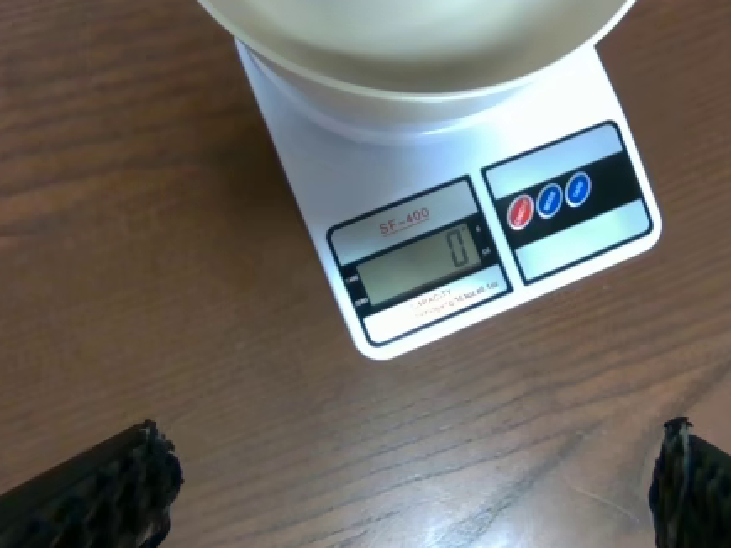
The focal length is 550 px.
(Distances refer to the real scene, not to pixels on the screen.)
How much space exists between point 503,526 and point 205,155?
218 millimetres

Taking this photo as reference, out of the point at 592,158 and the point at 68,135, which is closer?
the point at 592,158

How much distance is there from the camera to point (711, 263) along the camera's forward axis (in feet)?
0.821

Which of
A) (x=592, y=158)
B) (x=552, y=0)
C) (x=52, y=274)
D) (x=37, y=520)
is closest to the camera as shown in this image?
(x=37, y=520)

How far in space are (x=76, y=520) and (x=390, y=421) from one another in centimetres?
17.9

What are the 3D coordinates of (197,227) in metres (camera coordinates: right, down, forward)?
(-0.076, -0.021, 0.258)

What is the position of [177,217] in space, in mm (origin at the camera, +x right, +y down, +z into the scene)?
(-85, -26, 259)

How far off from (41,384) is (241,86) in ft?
0.527

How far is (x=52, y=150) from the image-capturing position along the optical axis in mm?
264

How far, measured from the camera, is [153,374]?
25.3 cm

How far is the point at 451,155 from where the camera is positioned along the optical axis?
23.7cm

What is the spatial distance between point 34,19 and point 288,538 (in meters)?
0.267

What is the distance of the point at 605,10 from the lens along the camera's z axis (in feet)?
0.536

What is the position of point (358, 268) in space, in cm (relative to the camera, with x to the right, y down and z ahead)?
(-0.2, -0.3, 23.5)

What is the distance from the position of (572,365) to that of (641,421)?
4.2 cm

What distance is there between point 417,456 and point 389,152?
13.6 cm

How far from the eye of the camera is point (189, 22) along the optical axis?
0.268 m

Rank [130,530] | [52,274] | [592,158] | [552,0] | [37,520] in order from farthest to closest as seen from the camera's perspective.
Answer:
[52,274], [592,158], [552,0], [130,530], [37,520]

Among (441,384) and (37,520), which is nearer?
(37,520)

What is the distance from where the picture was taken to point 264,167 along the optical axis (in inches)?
10.25

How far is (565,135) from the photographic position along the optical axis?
238mm

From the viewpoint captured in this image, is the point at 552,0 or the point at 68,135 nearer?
the point at 552,0

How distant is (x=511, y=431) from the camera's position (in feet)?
0.805
